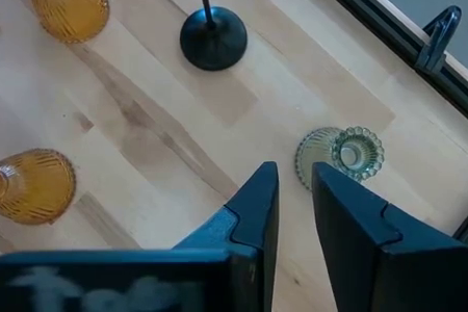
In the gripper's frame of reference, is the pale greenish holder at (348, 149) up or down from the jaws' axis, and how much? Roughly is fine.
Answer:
Move the gripper 5 cm down.
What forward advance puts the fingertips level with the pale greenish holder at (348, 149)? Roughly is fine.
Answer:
13 cm in the pointing direction.
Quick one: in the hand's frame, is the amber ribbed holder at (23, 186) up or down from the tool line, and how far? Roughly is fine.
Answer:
Go 8 cm down.
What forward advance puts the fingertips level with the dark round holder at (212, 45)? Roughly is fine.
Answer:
25 cm in the pointing direction.
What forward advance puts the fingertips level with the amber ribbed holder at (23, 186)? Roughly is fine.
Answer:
14 cm in the pointing direction.
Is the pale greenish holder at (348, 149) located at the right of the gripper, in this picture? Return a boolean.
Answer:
True
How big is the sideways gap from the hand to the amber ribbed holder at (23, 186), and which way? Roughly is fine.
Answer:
21 cm left, roughly.
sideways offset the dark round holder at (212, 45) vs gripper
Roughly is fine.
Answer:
Best guess: 7 cm left.
